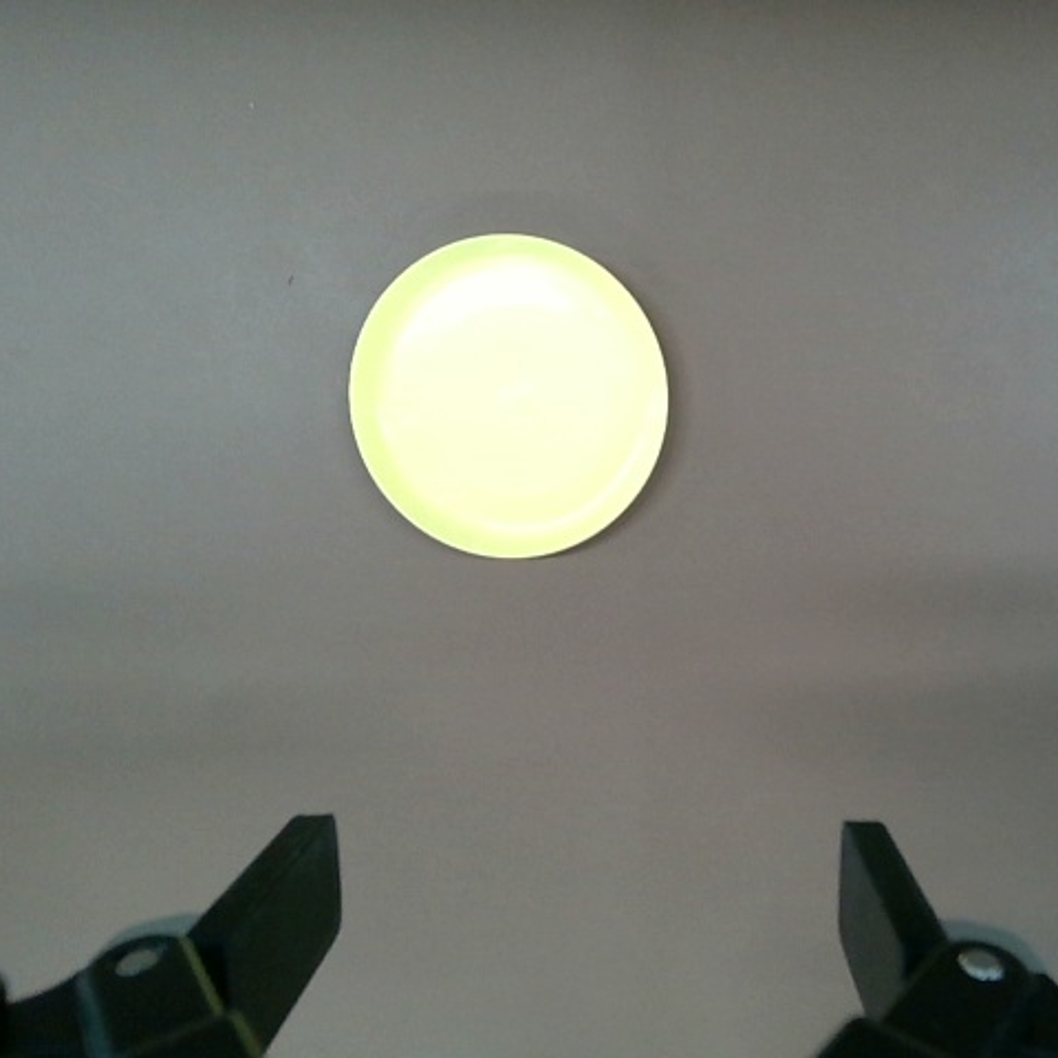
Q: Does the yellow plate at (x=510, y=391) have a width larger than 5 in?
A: yes
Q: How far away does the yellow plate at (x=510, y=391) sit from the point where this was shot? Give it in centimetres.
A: Around 50.2 cm.
